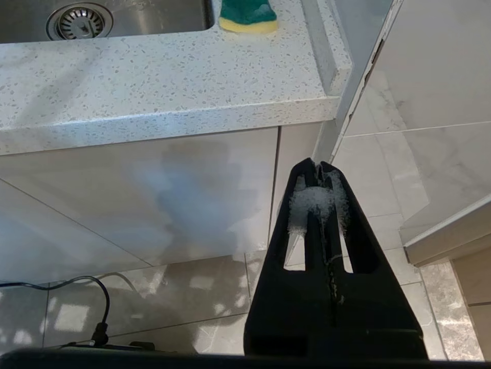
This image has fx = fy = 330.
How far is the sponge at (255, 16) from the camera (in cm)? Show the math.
True size ≈ 5.4 cm
Opposite edges: (220, 16), (276, 16)
Size in pixels = 276 − 220 = 56 px
Depth = focal length × true size / size in pixels = 330 × 5.4 / 56 = 31.8 cm
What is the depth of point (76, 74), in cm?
29.7
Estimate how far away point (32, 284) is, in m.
0.896
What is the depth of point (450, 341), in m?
0.966
